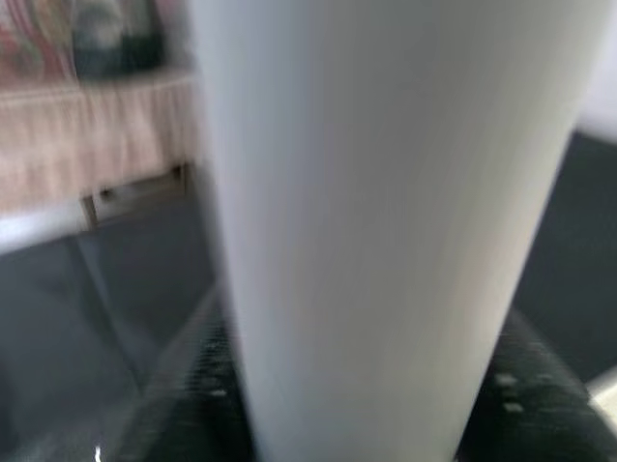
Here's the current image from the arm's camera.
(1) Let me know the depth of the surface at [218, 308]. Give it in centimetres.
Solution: 6.9 centimetres
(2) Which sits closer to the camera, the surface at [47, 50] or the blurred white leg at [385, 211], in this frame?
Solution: the blurred white leg at [385, 211]
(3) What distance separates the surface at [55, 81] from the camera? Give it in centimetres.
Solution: 81.0 centimetres
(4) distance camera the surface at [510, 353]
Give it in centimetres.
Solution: 6.3 centimetres
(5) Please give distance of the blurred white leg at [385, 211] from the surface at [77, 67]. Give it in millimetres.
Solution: 973 millimetres
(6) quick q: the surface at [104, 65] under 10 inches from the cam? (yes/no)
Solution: no
